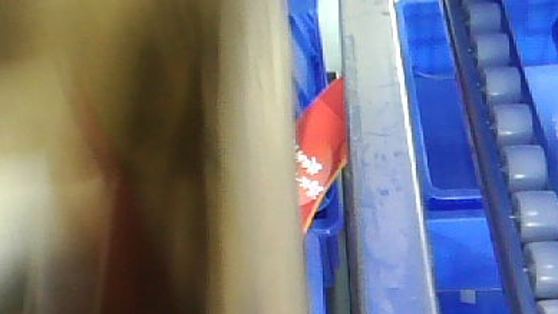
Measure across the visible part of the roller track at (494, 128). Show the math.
Real size ≈ 4.2 cm
Edges: (471, 135), (537, 117)
Size in pixels = sqrt((537 - 471)^2 + (135 - 117)^2) = 68 px
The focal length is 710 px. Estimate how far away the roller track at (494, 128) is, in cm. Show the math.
Depth = focal length * real size / size in pixels = 710 * 4.2 / 68 = 43.9 cm
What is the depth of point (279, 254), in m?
0.132
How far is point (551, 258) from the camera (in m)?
0.367
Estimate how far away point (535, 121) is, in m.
0.445
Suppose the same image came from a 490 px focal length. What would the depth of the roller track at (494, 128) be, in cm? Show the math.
Depth = focal length * real size / size in pixels = 490 * 4.2 / 68 = 30.3 cm
